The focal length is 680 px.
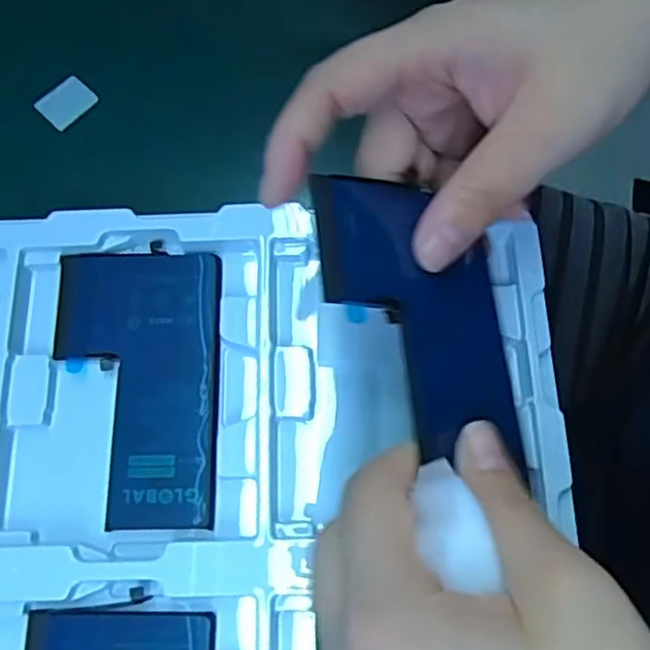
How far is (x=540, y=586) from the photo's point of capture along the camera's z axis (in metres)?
0.16

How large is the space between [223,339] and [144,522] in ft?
0.24

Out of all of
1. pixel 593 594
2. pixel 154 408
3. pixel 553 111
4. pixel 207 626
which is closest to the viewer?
pixel 593 594

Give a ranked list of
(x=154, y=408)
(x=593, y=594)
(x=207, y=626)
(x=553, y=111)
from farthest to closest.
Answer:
(x=154, y=408), (x=207, y=626), (x=553, y=111), (x=593, y=594)

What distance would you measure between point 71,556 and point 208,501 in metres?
0.05

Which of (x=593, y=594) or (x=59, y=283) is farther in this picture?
(x=59, y=283)

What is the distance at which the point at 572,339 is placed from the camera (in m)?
0.42

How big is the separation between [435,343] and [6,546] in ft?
0.55

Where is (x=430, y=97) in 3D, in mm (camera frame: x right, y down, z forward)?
(34, -74, 221)

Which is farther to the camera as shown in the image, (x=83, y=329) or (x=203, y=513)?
(x=83, y=329)

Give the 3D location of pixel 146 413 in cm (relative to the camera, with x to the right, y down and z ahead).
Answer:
(-6.9, 3.4, 26.1)

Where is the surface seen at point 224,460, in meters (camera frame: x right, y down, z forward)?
(-0.038, 0.051, 0.254)

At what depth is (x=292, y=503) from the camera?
0.25 metres

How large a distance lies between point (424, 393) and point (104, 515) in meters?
0.13

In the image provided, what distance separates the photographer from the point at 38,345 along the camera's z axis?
0.27 metres

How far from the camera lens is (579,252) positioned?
0.41m

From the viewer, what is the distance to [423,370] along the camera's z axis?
0.21 m

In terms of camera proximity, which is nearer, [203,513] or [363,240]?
[363,240]

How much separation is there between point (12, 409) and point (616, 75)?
24.3 centimetres

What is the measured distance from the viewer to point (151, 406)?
26.2 cm

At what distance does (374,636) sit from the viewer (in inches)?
6.01

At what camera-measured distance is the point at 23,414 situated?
0.853 ft

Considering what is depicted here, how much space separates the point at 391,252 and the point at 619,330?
0.760 feet
